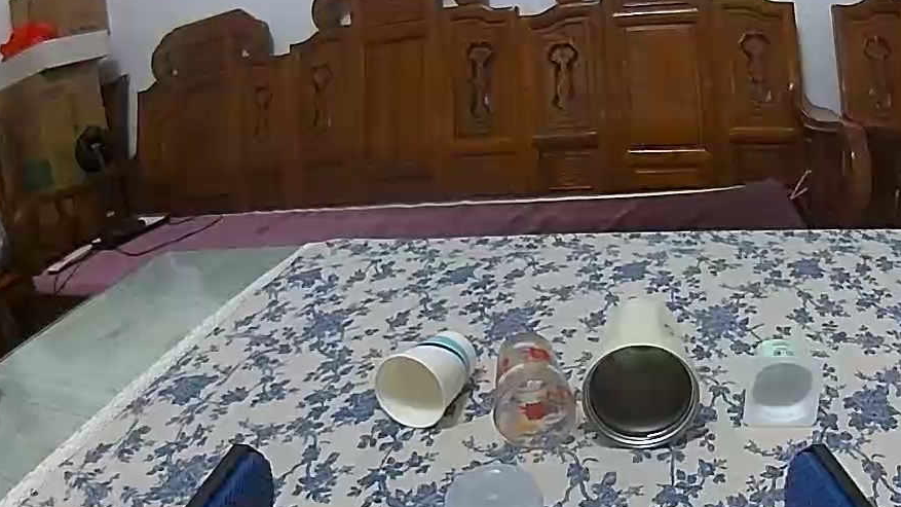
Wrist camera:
### Would moving the small green-and-white cup at x=782, y=382 leftward in the camera view bring it horizontally closer to the white paper cup at x=422, y=376? Answer in JSON.
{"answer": "yes"}

### With x increasing rightward in the image, would sorting the list [the cream steel tumbler, the white paper cup at x=422, y=376] by descending x leave it unchanged? Answer in JSON.
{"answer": "yes"}

### For an observer opposite the camera and looking at it, does the small green-and-white cup at x=782, y=382 appear to the left of the cream steel tumbler? Answer in JSON.
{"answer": "yes"}

